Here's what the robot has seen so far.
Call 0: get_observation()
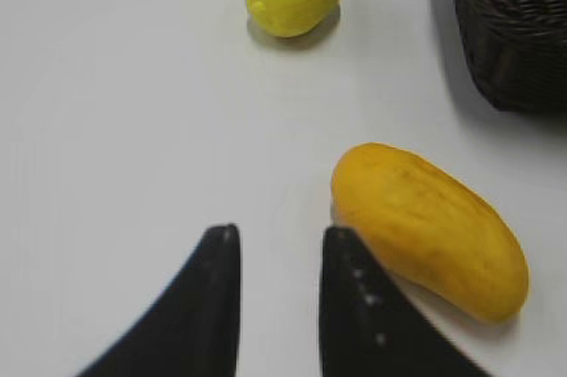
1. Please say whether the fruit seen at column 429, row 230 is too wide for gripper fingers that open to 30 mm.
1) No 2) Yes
2) Yes
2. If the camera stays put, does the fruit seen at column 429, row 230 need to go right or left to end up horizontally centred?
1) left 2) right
1) left
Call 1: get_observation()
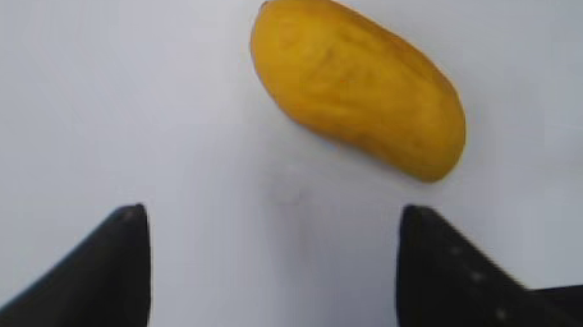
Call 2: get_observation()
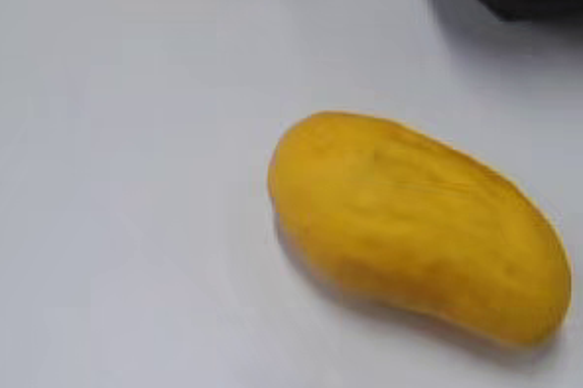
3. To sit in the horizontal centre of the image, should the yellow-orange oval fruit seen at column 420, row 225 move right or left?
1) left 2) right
1) left
